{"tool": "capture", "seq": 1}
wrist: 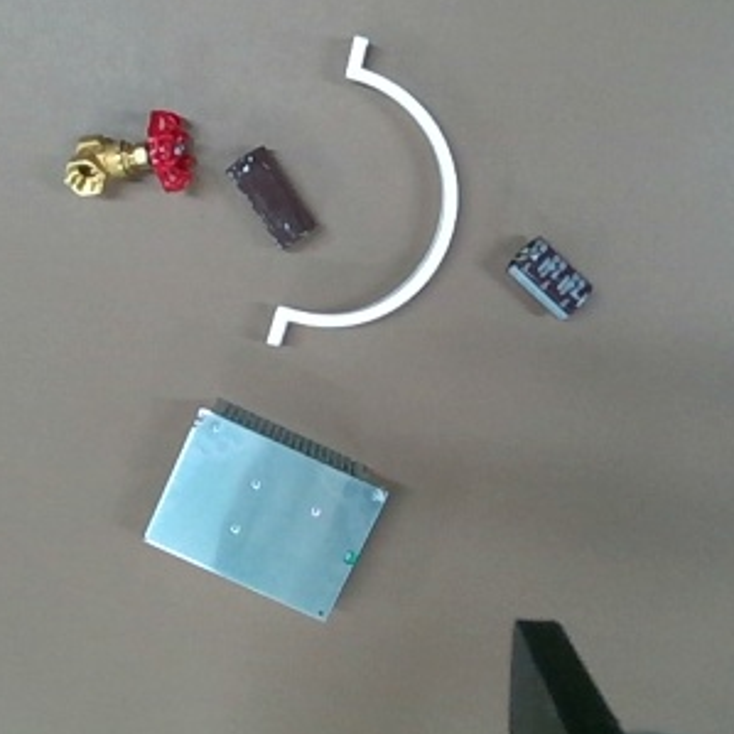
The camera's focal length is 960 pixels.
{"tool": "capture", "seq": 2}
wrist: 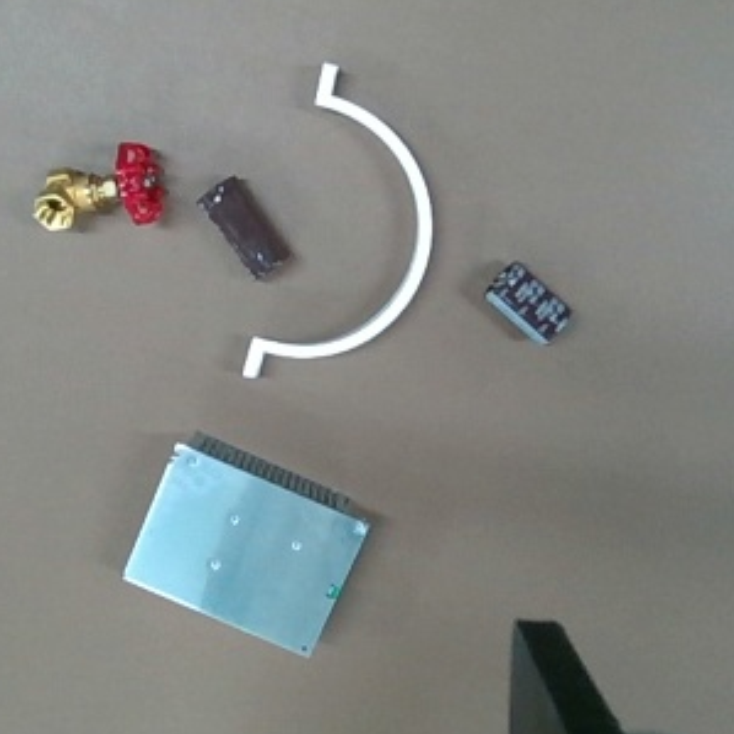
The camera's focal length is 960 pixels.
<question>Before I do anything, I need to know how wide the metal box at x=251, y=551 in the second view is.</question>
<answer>5.1 inches</answer>
